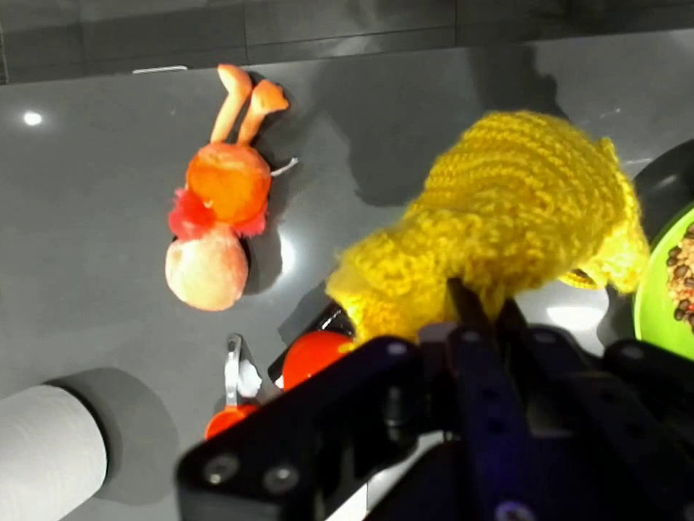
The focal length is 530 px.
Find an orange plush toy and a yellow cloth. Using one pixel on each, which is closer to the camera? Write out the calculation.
Orange plush toy: at (221, 200), depth: about 47.4 cm
Yellow cloth: at (520, 218), depth: about 17.0 cm
Depths: 17.0 < 47.4
Closer: yellow cloth
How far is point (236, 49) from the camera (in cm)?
149.6
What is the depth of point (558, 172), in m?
0.185
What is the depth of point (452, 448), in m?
0.093
